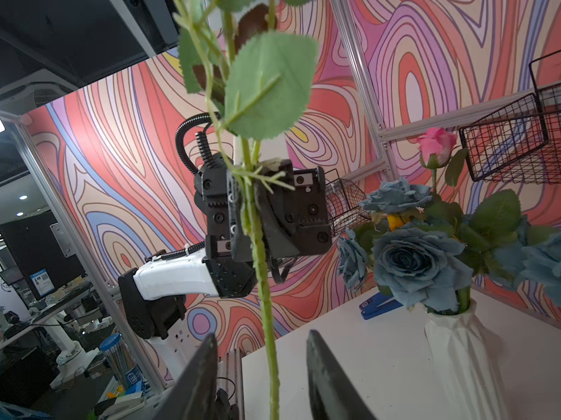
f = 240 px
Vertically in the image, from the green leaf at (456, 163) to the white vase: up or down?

Down

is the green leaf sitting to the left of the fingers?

No

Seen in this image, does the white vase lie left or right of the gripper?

Right

